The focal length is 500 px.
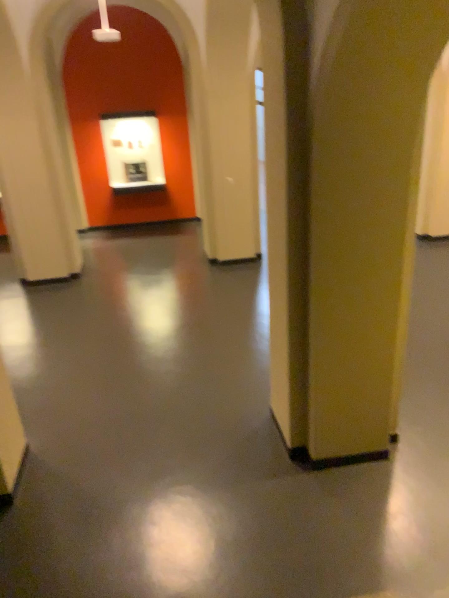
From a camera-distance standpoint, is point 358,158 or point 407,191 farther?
point 407,191

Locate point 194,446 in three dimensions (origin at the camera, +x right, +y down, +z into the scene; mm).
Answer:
(-218, 1141, 3703)

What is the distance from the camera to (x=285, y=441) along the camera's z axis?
11.8 feet

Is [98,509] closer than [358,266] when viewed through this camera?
No

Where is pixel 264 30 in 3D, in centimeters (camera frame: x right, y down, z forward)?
(22, -142, 270)

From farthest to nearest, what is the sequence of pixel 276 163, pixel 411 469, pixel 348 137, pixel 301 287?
pixel 411 469
pixel 301 287
pixel 276 163
pixel 348 137

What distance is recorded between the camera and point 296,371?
3346 mm

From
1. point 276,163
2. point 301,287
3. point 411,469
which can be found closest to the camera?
point 276,163

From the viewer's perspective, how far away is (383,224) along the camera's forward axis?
9.71 feet

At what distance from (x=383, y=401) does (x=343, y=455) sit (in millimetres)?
485

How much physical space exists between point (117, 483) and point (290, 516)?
1.18 meters

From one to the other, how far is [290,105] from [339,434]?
2.19m

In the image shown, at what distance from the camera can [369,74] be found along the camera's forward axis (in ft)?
7.95

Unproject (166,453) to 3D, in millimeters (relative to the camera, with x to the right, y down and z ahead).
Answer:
(-420, 1176, 3652)

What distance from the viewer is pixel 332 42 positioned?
7.28ft

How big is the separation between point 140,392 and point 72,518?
1367 mm

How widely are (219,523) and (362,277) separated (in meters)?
1.73

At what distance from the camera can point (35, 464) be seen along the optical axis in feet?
11.8

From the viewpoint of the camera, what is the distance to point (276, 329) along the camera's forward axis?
3.31 m

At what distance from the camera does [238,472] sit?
344cm

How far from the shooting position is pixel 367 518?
3.02 meters

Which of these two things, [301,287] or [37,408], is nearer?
[301,287]

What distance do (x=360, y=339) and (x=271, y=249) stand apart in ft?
2.62
